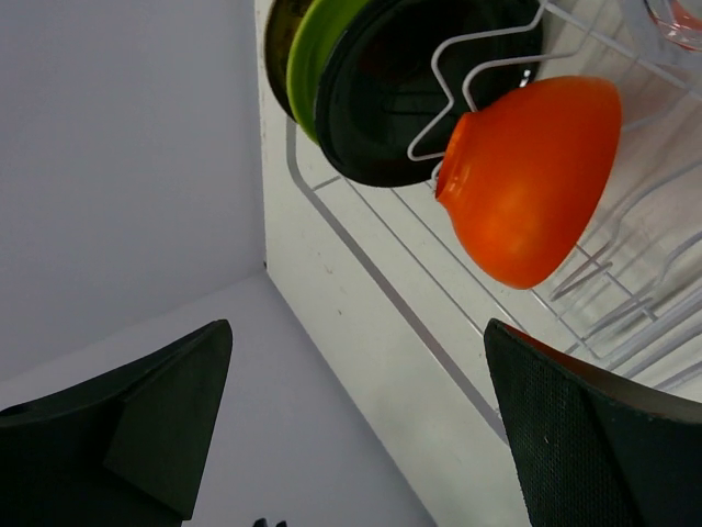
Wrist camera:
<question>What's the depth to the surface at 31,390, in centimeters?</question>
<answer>85.8 cm, roughly.</answer>
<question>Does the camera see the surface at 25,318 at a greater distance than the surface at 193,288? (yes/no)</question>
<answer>No</answer>
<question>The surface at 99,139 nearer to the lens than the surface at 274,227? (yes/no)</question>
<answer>Yes</answer>
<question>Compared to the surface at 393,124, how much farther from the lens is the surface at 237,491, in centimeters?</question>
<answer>The surface at 237,491 is farther by 54.6 cm.</answer>
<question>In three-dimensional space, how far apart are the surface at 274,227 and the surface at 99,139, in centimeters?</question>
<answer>I'd say 34.0 cm.</answer>
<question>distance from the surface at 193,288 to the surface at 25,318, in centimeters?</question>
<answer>31.7 cm or so.</answer>
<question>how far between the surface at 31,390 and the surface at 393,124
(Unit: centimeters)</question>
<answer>Just about 95.9 cm.</answer>
